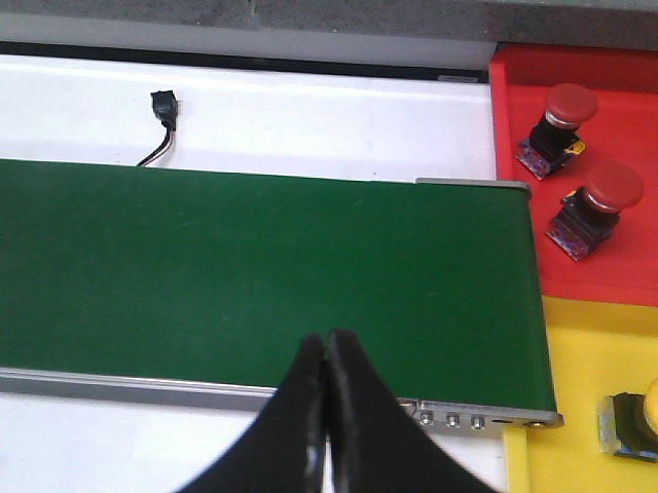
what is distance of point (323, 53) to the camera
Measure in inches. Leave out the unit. 19.4
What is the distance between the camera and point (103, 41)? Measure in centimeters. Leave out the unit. 50.5
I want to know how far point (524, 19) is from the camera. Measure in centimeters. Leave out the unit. 41.7
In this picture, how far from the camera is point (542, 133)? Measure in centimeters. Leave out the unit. 40.0
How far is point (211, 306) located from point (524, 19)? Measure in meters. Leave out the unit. 0.338
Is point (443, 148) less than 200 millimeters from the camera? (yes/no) no
